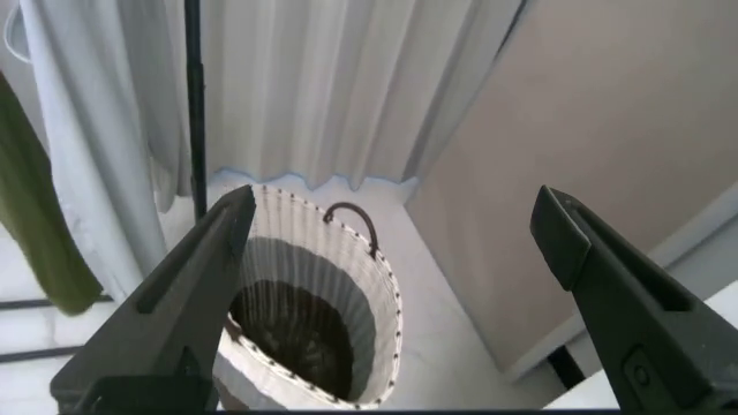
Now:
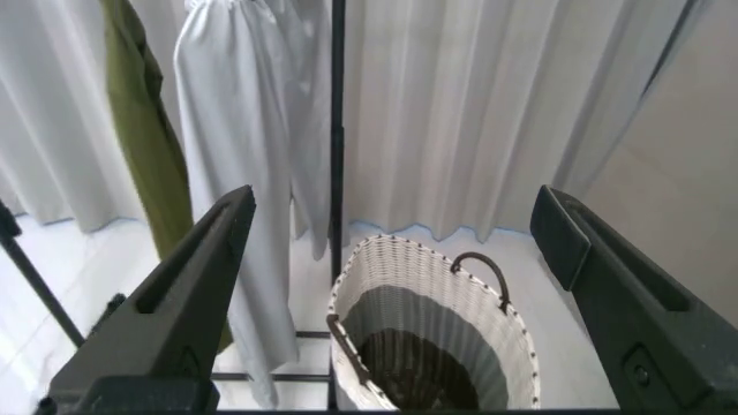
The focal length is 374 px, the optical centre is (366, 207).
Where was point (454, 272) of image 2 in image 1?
[327, 222]
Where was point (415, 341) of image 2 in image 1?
[290, 290]
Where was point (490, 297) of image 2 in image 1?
[361, 245]
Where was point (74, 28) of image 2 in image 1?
out of view
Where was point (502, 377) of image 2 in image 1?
[370, 316]
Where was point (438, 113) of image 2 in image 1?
[312, 57]
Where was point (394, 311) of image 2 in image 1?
[268, 263]
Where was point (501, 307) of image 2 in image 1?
[370, 253]
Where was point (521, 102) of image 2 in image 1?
[393, 53]
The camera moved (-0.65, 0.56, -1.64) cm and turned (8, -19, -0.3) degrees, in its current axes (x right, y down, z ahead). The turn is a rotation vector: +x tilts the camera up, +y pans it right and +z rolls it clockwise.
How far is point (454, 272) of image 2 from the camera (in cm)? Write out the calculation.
In image 1: (327, 222)
Lens distortion: small
Without the rotation = (327, 222) rotated by (-8, 19, 0.3) degrees = (453, 276)
Shift in y = 276 - 272 = 4 px, too small to triangulate
Depth ≈ 81.7 cm
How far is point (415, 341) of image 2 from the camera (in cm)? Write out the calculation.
In image 1: (290, 290)
Lens distortion: small
Without the rotation = (290, 290) rotated by (-8, 19, 0.3) degrees = (414, 346)
Shift in y = 346 - 341 = 5 px, too small to triangulate
Depth ≈ 102.4 cm
